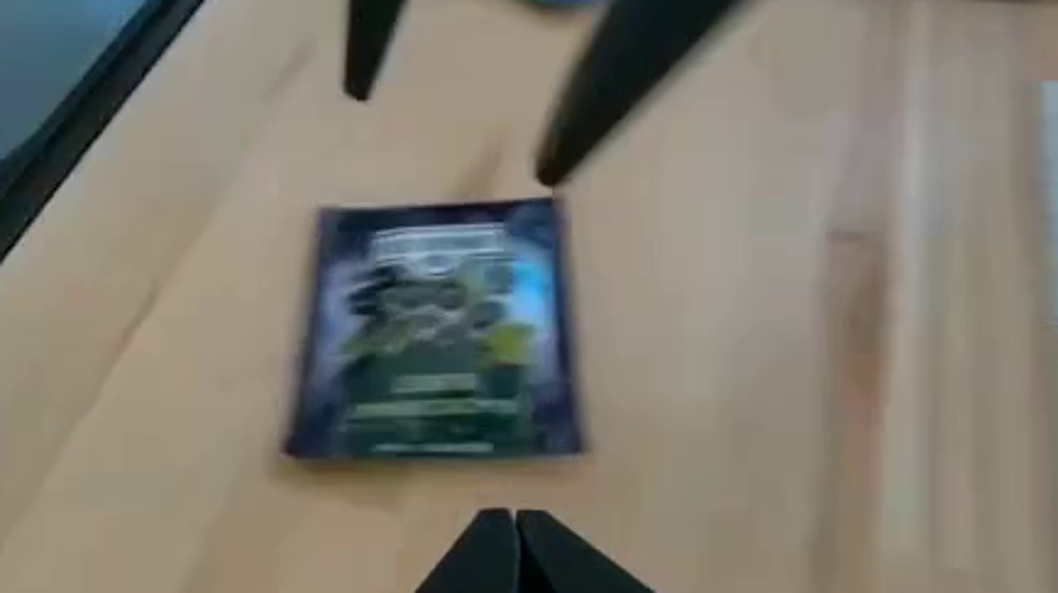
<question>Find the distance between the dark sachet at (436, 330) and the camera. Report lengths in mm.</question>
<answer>Around 187 millimeters.</answer>
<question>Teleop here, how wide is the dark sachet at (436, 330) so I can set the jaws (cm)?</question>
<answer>Around 6.4 centimeters.</answer>
